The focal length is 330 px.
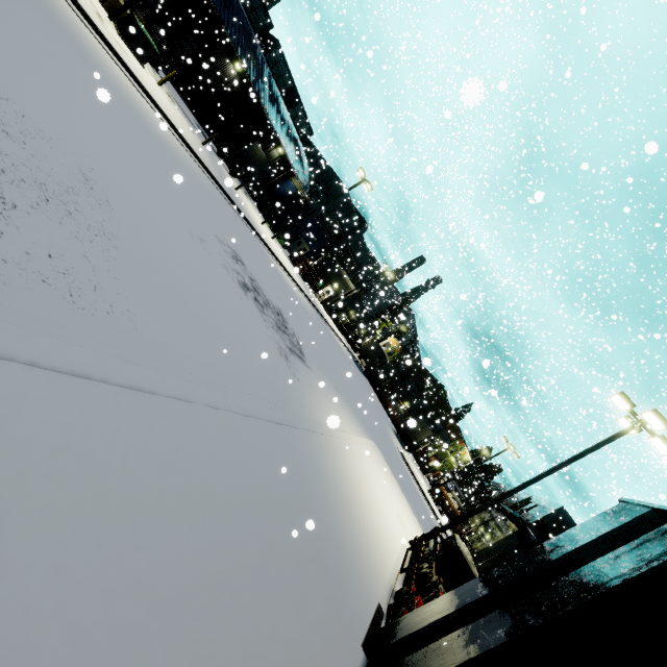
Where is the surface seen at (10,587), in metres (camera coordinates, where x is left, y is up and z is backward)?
(1.84, -1.45, -1.90)

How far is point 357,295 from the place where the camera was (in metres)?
45.2

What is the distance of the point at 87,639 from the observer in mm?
2092

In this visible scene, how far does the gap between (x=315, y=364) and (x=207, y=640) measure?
14.0 meters

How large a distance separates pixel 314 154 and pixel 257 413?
44700mm

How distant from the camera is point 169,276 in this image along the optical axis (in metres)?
6.77

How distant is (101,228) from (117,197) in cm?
158

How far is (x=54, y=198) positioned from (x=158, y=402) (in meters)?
3.39

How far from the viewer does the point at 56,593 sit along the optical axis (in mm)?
2078

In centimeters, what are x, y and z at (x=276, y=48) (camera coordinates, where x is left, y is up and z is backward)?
(587, 2946, -3447)

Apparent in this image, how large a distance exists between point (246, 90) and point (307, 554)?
1597 inches

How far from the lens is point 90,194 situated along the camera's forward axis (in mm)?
5680

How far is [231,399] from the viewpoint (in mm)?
5625

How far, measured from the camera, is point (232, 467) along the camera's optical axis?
4.59 meters

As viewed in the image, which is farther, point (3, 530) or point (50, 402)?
point (50, 402)

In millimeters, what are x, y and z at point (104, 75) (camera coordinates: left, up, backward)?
(7208, 8127, -10508)

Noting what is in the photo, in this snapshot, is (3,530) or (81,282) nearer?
(3,530)

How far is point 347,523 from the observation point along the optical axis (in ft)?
24.9

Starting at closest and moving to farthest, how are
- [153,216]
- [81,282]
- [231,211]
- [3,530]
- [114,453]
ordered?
[3,530] → [114,453] → [81,282] → [153,216] → [231,211]

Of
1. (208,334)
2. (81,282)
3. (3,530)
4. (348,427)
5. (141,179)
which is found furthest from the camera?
(348,427)

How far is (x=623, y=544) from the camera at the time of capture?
16.1ft

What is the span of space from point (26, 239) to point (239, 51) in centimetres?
3091

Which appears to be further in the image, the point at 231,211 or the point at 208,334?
the point at 231,211
